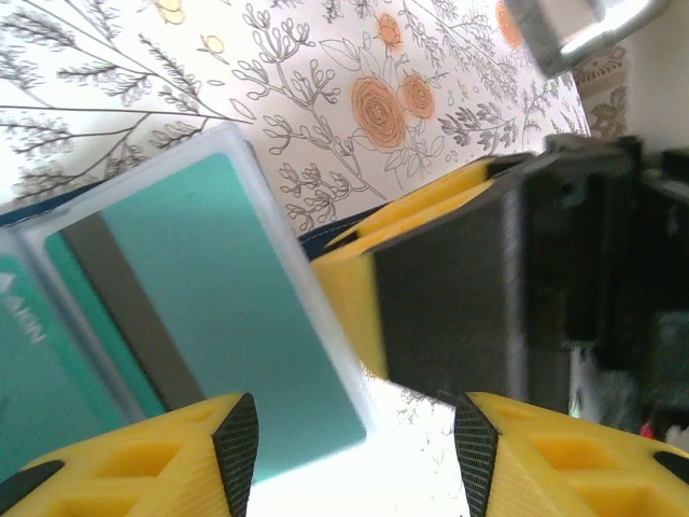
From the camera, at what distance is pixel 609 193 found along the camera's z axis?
8.6cm

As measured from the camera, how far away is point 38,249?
0.348ft

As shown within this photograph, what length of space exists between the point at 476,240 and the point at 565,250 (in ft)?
0.067

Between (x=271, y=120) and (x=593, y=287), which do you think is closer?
(x=593, y=287)

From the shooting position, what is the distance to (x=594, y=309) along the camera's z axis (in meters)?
0.095

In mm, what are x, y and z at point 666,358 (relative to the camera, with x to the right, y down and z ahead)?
(62, 19, 80)

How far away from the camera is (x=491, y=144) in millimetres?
295

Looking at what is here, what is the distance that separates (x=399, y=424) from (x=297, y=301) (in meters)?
0.107

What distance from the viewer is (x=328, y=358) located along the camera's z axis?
117 millimetres

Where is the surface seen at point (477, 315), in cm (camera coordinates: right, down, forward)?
(3.0, 1.3, 9.7)

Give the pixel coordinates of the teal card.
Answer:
(215, 312)

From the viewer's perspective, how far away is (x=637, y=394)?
0.295 feet

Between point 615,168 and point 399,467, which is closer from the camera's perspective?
point 615,168

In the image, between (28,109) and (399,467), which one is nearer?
(28,109)

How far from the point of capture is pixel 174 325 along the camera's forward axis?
0.111 metres

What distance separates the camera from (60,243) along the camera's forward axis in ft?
0.351

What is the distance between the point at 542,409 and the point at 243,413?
5.8cm

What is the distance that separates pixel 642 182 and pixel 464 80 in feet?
0.729
